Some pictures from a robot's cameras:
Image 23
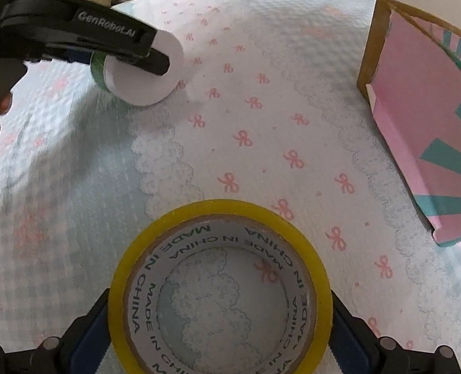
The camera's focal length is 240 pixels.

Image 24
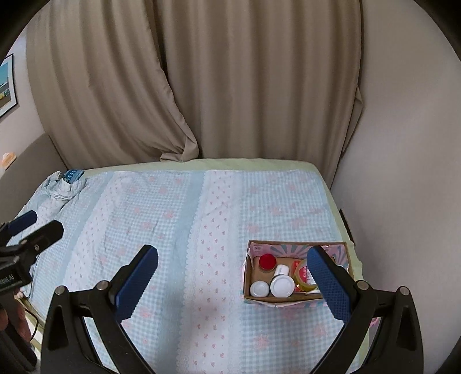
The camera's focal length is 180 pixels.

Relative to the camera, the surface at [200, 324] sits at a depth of 39.3 centimeters.
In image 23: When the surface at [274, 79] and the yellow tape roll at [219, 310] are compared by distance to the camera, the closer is the yellow tape roll at [219, 310].
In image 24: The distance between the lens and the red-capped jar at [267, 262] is 49.3 centimeters.
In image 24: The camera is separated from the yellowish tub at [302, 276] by 44.8 centimeters.
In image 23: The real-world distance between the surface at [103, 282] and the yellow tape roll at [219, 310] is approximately 7.8 centimeters.
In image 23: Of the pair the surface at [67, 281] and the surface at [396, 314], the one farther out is the surface at [67, 281].
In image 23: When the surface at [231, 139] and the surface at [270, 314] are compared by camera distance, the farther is the surface at [231, 139].
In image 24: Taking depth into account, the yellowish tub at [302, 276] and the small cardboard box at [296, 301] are 10.4 centimeters apart.
